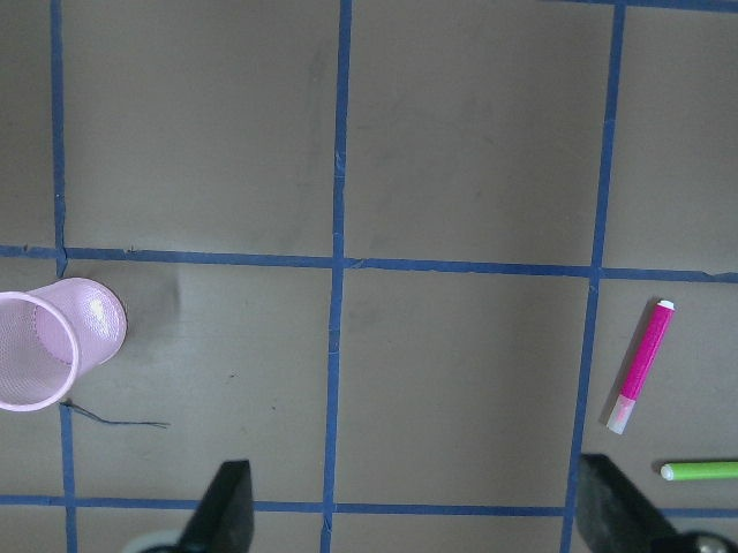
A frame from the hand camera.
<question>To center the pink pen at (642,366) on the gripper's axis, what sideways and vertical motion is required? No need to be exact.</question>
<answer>right by 24 cm / down by 6 cm</answer>
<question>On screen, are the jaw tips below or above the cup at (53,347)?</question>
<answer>below</answer>
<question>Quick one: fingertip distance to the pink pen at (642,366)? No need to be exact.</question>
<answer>about 42 cm</answer>
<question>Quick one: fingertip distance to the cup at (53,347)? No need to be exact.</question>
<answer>about 44 cm</answer>
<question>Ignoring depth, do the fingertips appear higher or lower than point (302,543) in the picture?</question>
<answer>higher</answer>
